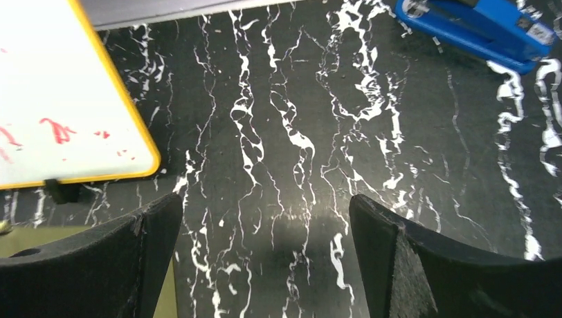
[request] Tell me the distance between the camera and the blue stapler at [480, 26]. In cm, please. Answer in JSON.
[reply] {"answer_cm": 29.3}
[request] How much more distant from the viewpoint is the spot at pixel [64, 138] than the spot at pixel [113, 291] in cm? Answer in JSON.
[reply] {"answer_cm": 19.8}
[request] Depth reading at the spot at pixel [378, 158] in cm? Answer in JSON.
[reply] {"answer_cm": 31.1}
[request] distance between the spot at pixel [198, 288] and the blue stapler at [480, 26] in cm? Answer in JSON.
[reply] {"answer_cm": 38.5}
[request] distance camera the spot at pixel [345, 150]
In cm, please. Answer in JSON.
[reply] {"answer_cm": 31.7}
[request] how far the spot at pixel [371, 171] from the spot at pixel [378, 158]
In cm, please. Answer in JSON.
[reply] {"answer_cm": 1.5}
[request] please estimate depth for the spot at pixel [198, 288]
In cm, please. Answer in JSON.
[reply] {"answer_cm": 30.7}
